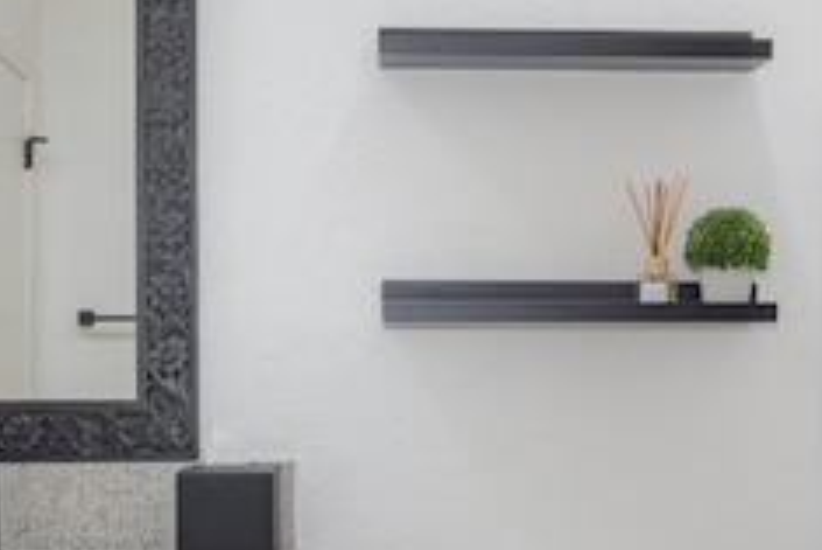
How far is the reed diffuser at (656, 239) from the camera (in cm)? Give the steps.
Edge pixels: (659, 177), (659, 304)
True span ≈ 20.2 cm
Span in the image = 304 - 177 = 127 px
Focal length ≈ 1250 px
Distance from the camera = focal length × true span / span in the image = 1250 × 20.2 / 127 = 198.8 cm
